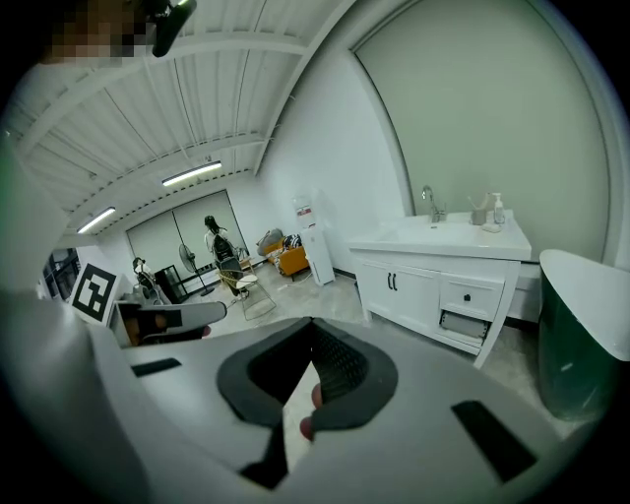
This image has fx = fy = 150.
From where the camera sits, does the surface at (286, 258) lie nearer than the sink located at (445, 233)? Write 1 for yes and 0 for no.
0
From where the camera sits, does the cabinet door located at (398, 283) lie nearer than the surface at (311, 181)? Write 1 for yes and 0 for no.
1
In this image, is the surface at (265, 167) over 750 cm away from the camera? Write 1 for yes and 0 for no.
0
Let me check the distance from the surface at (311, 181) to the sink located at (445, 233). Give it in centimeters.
174.3
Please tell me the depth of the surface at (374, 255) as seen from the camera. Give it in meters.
0.920
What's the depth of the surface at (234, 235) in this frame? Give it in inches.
158.4
